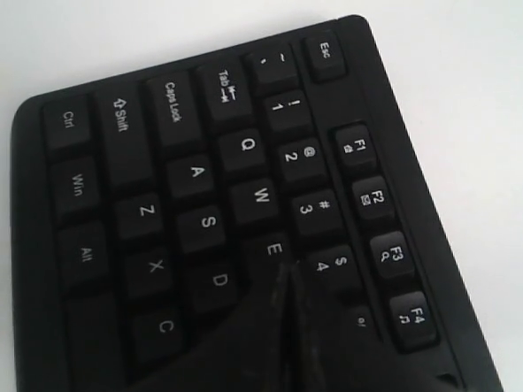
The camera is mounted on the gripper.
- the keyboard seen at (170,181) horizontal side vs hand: left
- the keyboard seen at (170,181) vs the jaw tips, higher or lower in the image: higher
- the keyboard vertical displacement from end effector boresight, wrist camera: 3 cm up
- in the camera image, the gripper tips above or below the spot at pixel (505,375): above
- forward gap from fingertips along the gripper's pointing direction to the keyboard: 4 cm
